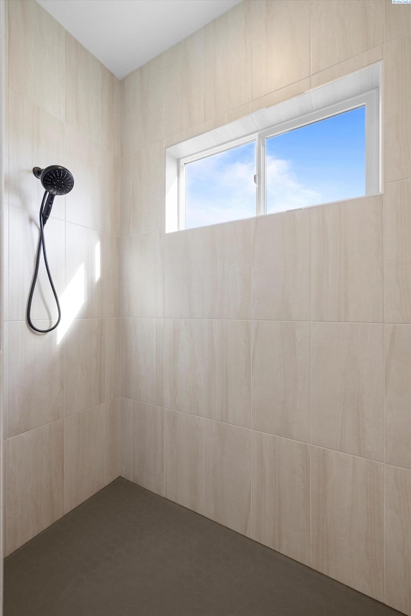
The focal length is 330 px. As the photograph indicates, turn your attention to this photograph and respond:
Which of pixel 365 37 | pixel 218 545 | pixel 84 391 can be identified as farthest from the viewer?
pixel 84 391

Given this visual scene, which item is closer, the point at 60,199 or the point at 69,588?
the point at 69,588

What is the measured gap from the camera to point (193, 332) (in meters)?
1.70

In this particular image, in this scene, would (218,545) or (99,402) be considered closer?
(218,545)

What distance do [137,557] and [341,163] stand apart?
1930 mm

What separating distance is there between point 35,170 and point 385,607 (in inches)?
88.5

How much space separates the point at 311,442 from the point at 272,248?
0.84 m

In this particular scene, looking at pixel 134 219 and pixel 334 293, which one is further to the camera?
pixel 134 219

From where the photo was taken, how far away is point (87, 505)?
1.76m

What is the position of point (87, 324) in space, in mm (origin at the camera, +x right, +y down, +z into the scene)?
(-651, 90, 1821)

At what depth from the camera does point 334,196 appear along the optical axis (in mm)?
1480

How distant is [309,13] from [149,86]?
0.92 meters

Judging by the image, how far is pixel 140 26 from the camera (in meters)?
1.68

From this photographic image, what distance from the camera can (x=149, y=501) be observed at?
5.88ft

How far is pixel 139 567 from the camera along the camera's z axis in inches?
53.4

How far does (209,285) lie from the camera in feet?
5.42

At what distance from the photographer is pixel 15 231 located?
145 centimetres

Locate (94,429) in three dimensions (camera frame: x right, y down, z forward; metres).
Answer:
(-0.63, 0.68, 1.86)

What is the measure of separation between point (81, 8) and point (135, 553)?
8.30ft

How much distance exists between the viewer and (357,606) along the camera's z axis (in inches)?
47.1

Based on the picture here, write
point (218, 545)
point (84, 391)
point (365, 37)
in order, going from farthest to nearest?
point (84, 391)
point (218, 545)
point (365, 37)

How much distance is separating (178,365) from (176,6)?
1757mm

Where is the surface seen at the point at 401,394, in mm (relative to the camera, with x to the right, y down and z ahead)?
(700, 311, 1178)
